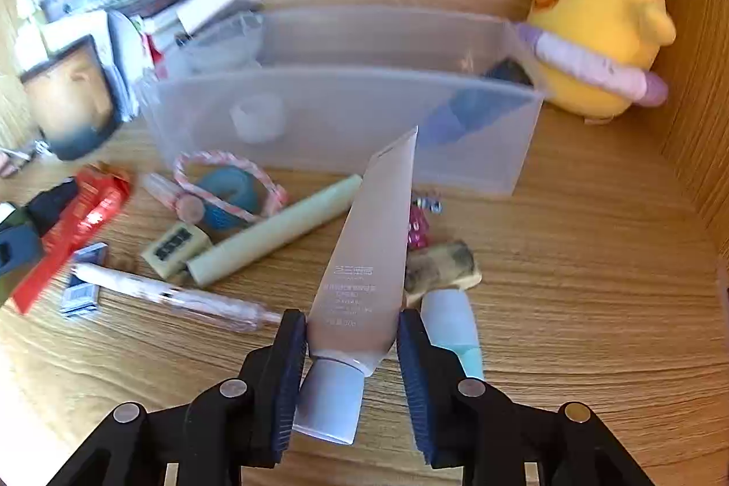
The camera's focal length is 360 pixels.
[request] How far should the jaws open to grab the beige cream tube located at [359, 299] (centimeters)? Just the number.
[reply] 3.0
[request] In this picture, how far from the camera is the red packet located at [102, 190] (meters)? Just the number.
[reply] 0.207
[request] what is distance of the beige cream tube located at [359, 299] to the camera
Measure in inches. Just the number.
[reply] 4.9
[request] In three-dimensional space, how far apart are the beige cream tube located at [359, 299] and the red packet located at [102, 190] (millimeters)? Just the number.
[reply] 202
